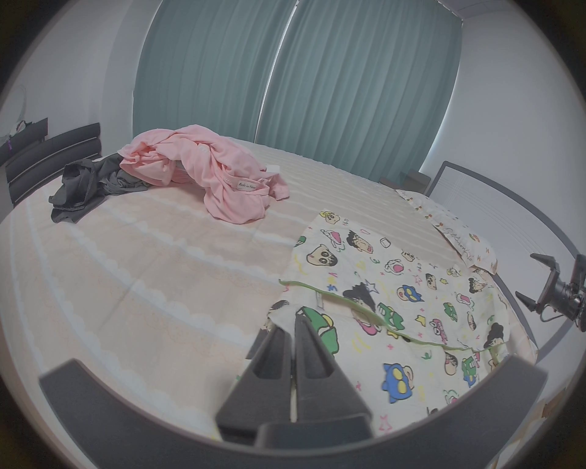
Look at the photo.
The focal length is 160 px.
- What is the Euclidean distance between the point at (242, 175) and the point at (213, 178)? Give it in centimeters. Round it.
= 5
- Is the point at (399, 322) nearer than 40 centimeters to the camera or not? Reply YES or NO.
= YES
- Estimate the real-world distance between the point at (357, 304) and the point at (399, 322). Give it in centimeters. Round it.
= 8
- Compute the depth difference, the point at (383, 201) minus the point at (242, 175). Give it in centimeters. Round it.
= 42
- What is the Euclidean distance between the point at (383, 201) and the point at (270, 117)? Give it in centimeters. Round it.
= 117
- Of the two, the point at (213, 178) and the point at (300, 135), which one is farther back?
= point at (300, 135)
- How far into the scene is the point at (357, 304), counting from the camera? Give it in centimeters. Round it.
= 16
- Looking at this photo, what's the depth of the point at (270, 117)? Give it in centimeters. Round it.
= 118
